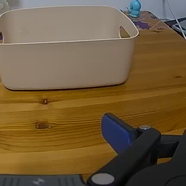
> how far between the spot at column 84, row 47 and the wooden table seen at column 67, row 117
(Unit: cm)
Somewhere around 13.0 cm.
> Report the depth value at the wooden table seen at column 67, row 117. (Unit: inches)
Its depth is about 15.7 in.
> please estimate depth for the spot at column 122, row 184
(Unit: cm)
Approximately 7.0 cm.
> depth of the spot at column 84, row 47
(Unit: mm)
It's 385 mm away.
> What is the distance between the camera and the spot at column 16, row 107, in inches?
Approximately 16.0 in.
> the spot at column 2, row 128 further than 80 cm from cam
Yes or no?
no
